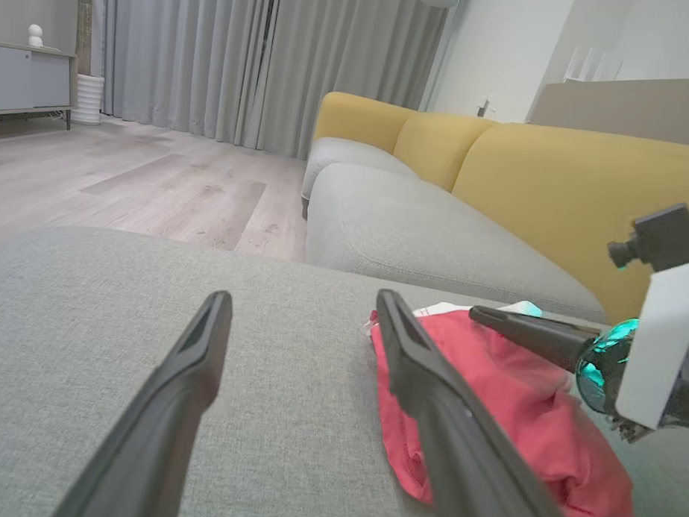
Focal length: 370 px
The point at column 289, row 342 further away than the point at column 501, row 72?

No.

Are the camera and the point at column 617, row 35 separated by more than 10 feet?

No.

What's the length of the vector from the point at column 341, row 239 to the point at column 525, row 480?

2.3 feet.

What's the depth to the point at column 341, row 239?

2.5 feet.

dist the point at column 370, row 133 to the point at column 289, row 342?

8.8 feet.

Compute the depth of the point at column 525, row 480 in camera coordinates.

0.2 feet.

